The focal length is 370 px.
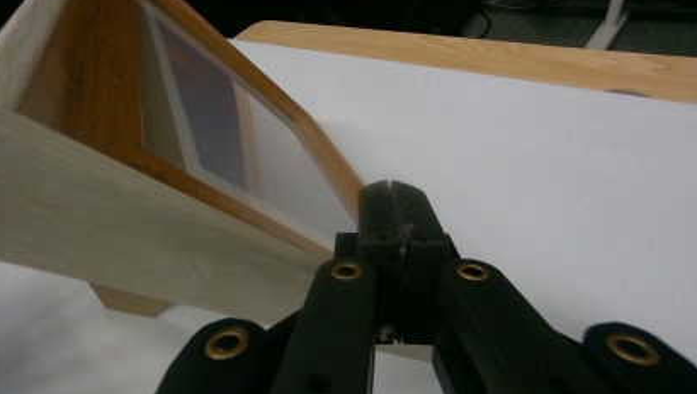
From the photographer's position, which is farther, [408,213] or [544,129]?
[544,129]

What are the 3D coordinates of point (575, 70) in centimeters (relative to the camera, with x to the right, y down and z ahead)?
(21.6, -12.1, 34.8)

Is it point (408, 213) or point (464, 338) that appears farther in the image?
point (408, 213)

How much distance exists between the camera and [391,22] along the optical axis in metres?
1.521

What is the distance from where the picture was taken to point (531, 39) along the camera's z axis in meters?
1.491

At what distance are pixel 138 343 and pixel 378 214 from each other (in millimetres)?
224

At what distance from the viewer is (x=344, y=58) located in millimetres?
428

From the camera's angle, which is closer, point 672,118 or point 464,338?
point 464,338

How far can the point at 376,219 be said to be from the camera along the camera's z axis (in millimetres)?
89

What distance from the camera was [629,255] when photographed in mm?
200

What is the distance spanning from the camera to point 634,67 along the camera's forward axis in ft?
1.087

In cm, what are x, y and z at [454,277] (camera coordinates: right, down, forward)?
(2.0, 1.5, 7.0)

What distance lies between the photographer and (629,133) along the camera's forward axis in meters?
0.257

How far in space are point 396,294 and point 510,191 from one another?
0.644 ft

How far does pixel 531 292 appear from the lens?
0.200 metres

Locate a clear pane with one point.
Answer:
(238,146)

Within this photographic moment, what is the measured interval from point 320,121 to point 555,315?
0.252 m

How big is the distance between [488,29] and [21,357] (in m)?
1.816
